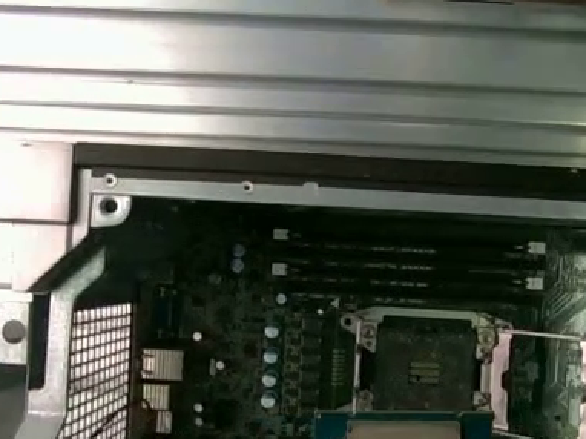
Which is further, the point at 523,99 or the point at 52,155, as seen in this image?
the point at 523,99

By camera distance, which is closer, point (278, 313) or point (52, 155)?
point (52, 155)

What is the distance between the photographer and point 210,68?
406 mm

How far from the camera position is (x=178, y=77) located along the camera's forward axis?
1.341 ft

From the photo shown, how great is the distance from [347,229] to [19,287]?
185 millimetres

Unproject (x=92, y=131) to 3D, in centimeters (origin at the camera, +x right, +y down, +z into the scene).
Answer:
(-12.7, -5.6, 41.3)

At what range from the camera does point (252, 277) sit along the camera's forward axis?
36.8 cm

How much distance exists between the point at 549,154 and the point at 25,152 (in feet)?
0.971

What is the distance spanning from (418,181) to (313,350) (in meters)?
0.171

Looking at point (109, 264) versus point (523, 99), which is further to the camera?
point (523, 99)

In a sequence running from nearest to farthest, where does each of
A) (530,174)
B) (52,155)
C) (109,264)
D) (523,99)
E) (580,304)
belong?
(530,174) → (52,155) → (109,264) → (580,304) → (523,99)

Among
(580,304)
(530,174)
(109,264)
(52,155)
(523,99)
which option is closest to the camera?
(530,174)

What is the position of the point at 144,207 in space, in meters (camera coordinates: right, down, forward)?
(-0.055, -0.004, 0.236)

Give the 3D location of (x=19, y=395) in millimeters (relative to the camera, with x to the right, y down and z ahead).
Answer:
(-172, 112, 400)

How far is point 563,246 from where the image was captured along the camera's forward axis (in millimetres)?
346

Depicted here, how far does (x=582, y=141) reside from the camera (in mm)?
373

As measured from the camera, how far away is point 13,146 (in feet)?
0.766

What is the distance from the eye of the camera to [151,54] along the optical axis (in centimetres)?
41.2

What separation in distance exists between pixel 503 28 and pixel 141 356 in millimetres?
298

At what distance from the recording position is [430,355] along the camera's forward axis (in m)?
0.350

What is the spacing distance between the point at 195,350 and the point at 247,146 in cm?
13.2

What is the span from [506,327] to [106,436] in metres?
0.226

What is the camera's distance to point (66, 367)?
241 millimetres
